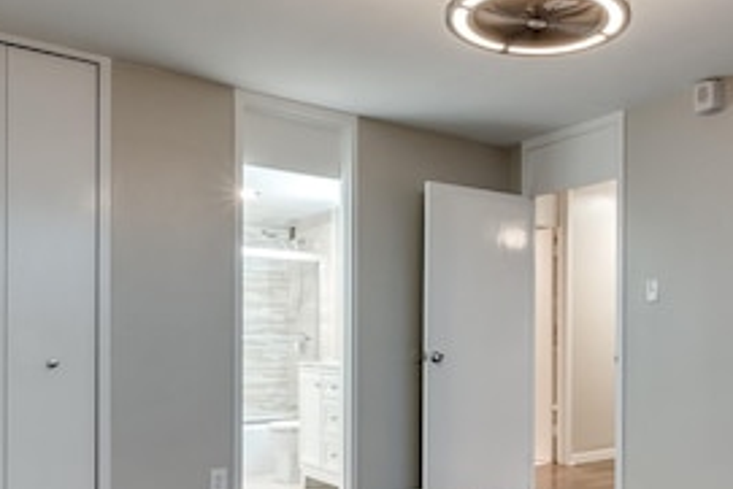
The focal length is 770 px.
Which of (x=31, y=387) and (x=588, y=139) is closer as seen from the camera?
(x=31, y=387)

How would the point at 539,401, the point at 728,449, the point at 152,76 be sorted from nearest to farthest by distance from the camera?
the point at 728,449
the point at 152,76
the point at 539,401

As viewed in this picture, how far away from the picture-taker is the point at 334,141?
16.3 ft

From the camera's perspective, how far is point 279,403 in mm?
7057

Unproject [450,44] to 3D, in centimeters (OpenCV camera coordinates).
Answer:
(40, -88, 359)

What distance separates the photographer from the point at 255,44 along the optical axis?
3768 millimetres

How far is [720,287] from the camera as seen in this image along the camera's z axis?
3.70 meters

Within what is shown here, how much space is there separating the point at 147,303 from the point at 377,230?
142 centimetres

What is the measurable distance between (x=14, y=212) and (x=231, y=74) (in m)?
1.20

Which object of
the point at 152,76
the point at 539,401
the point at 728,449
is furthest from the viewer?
the point at 539,401

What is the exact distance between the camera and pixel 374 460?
4.61m

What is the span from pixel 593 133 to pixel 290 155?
1.84 meters

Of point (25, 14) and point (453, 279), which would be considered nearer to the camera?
point (25, 14)

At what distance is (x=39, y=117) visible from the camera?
3.98m

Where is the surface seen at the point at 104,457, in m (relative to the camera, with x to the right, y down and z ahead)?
(-1.24, 1.06, 3.90)

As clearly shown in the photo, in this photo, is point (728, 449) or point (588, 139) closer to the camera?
point (728, 449)

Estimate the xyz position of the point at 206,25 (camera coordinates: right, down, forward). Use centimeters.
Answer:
(-64, -90, 359)

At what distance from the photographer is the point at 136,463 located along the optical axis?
3.96m

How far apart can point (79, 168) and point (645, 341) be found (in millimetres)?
3025

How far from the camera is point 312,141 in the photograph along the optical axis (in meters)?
4.89

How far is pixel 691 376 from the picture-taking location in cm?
381

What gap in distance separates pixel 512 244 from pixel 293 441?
225cm

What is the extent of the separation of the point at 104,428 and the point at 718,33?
3379 mm
